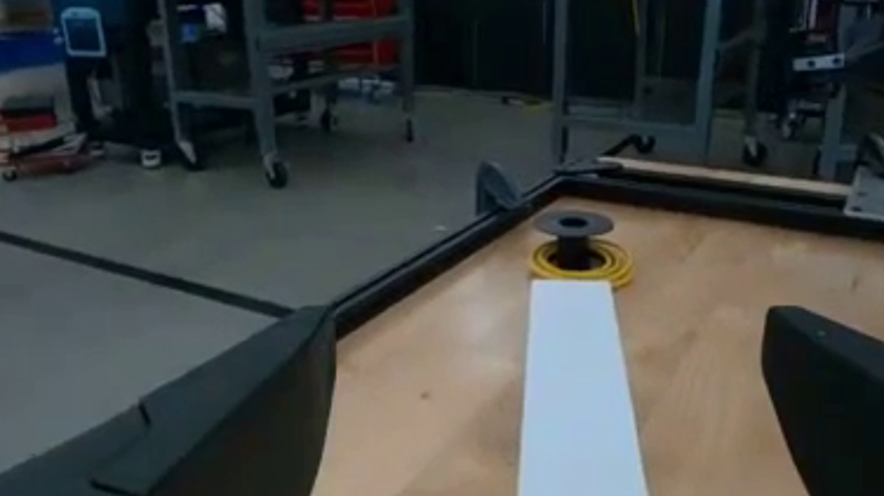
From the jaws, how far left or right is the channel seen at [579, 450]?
My estimate is 0.022 m to the right.

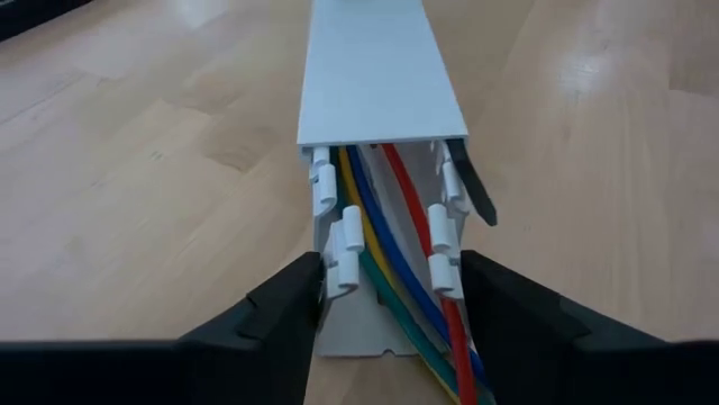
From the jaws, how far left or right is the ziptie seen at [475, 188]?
My estimate is 0.020 m to the right.

